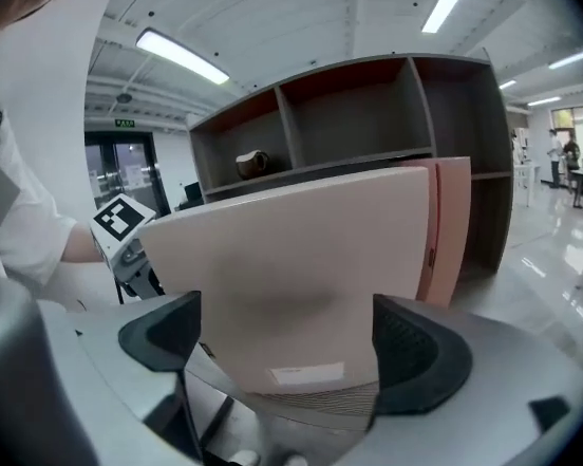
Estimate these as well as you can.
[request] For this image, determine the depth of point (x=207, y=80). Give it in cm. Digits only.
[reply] 167.3
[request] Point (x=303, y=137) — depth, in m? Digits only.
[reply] 0.427
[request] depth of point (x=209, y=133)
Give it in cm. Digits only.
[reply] 44.9
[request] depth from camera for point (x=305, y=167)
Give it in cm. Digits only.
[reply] 33.8
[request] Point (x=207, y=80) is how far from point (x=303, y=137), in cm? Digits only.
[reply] 280.6
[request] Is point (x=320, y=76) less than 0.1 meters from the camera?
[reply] Nope
